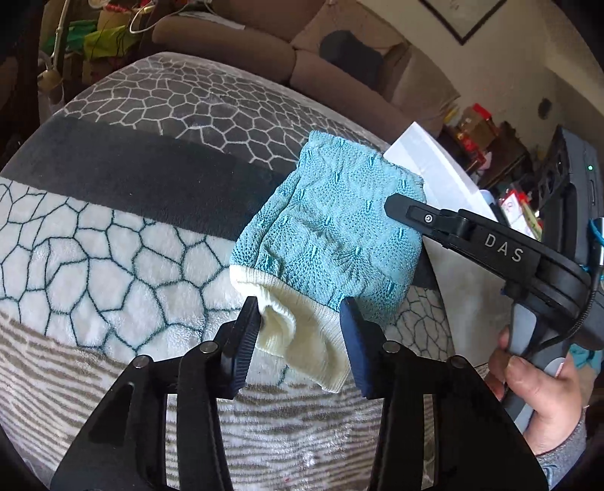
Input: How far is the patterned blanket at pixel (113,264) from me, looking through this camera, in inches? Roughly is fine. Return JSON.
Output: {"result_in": 4}
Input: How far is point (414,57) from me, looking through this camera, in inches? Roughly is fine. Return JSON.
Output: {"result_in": 40}
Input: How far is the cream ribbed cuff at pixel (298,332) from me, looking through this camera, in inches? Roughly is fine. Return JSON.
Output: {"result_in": 5}
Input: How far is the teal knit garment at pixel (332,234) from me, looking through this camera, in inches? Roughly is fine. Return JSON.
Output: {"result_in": 6}
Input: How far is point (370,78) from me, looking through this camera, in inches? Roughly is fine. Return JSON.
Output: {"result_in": 40}
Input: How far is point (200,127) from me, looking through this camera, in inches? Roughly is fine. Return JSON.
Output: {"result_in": 8}
